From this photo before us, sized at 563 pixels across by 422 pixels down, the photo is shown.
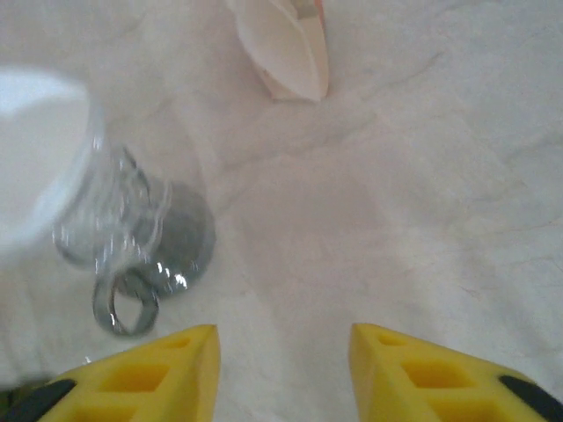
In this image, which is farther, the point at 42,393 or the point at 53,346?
the point at 53,346

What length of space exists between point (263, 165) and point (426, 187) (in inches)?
5.89

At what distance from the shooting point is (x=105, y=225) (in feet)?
0.61

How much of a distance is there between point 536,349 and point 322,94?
0.906 feet

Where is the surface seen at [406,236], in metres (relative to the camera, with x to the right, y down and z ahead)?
(0.110, 0.020, 0.292)

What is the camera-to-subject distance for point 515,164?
0.970 feet

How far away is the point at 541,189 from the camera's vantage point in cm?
28.6

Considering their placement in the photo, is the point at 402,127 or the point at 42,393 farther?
the point at 402,127

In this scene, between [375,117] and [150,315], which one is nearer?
[150,315]

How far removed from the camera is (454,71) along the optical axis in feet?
1.09

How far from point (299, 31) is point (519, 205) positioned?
23.5cm

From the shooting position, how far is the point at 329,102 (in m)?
0.34

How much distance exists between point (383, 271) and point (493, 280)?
0.08m

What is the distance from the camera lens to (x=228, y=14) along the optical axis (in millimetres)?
405

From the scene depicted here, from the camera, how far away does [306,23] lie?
349 mm

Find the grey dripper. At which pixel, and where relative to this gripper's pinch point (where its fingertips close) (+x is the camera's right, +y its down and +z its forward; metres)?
[149,237], offset (-0.084, -0.018, 0.131)

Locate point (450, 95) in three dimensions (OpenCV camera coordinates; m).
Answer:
(0.165, -0.111, 0.326)

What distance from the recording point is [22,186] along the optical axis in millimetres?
143
